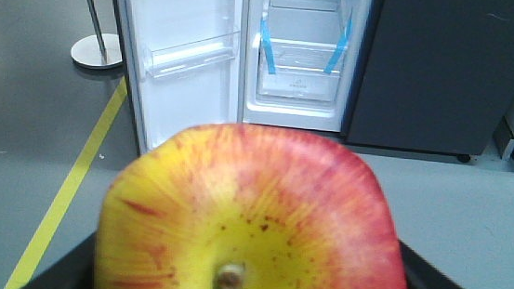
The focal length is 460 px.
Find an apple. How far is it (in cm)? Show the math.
Location: (248, 258)
Endpoints: (96, 254), (400, 254)
Apparent size = 400 - 96 = 304 px
Real size ≈ 6.1 cm
Distance from the camera = focal length · real size / apparent size = 460 · 6.1 / 304 = 9.2 cm
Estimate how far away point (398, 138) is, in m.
1.611
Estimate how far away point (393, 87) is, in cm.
147.5
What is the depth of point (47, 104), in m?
1.809
